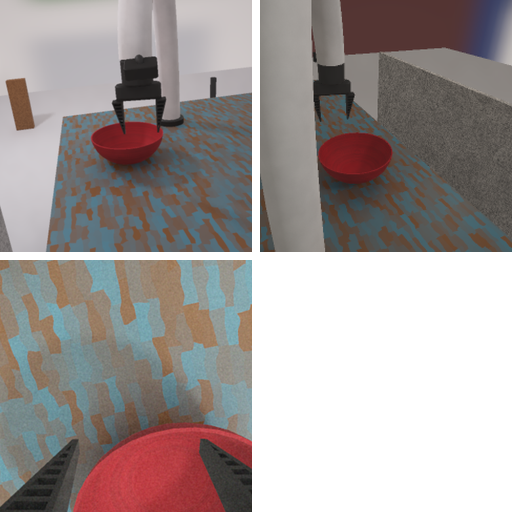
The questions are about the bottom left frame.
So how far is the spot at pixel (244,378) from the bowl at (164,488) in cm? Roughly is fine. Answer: About 14 cm.
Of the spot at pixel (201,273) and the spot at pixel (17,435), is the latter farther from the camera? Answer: Yes.
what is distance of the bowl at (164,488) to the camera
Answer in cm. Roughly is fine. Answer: About 28 cm.
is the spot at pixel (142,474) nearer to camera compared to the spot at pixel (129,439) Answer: No.
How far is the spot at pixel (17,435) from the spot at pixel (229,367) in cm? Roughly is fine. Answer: About 22 cm.
